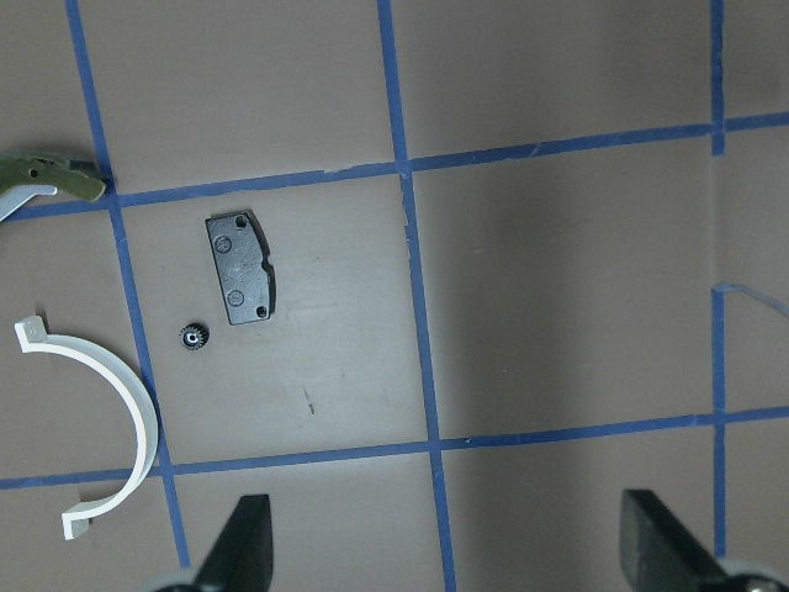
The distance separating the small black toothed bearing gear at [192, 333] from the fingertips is 15 in.
